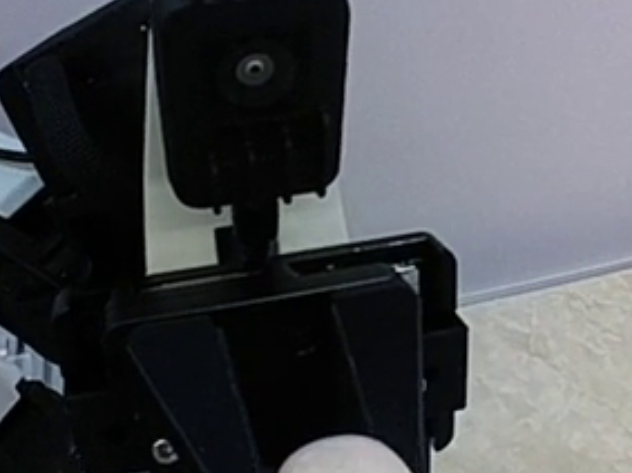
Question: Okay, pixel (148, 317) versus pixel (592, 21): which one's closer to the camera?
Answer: pixel (148, 317)

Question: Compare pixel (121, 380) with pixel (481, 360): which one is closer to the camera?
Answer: pixel (121, 380)

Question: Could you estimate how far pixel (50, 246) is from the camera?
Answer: approximately 28.4 centimeters

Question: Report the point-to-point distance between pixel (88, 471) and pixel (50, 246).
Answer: approximately 12.1 centimeters

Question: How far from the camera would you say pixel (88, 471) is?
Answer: approximately 18.8 centimeters

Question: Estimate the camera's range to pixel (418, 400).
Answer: approximately 14.8 centimeters

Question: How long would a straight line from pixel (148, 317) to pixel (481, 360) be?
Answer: approximately 57.6 centimeters

